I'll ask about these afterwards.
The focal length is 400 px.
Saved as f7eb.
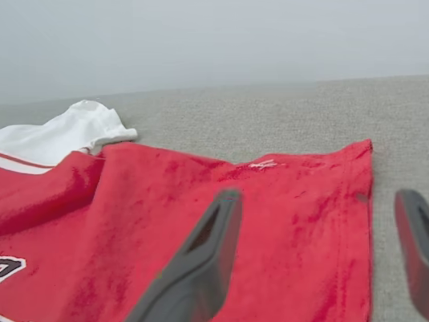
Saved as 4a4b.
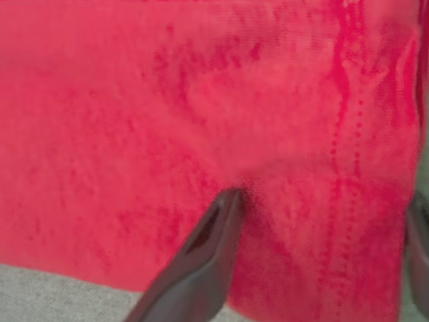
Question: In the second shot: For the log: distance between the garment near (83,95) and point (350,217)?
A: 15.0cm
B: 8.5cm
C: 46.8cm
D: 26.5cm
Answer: B

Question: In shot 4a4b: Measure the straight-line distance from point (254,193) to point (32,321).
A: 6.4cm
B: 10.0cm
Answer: B

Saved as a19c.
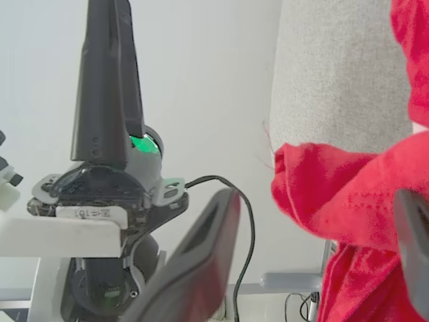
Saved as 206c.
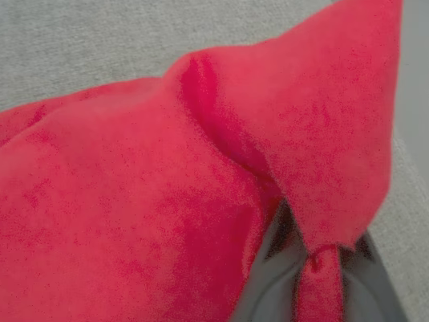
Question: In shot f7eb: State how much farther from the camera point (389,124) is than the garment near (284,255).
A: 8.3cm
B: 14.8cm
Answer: A

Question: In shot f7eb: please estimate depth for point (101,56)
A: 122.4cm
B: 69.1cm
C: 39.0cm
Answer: B

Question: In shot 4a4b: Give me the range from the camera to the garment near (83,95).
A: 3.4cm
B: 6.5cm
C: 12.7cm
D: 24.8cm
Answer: C

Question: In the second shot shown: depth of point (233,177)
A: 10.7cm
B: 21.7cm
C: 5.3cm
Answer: A

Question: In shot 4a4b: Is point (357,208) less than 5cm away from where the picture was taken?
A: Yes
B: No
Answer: B

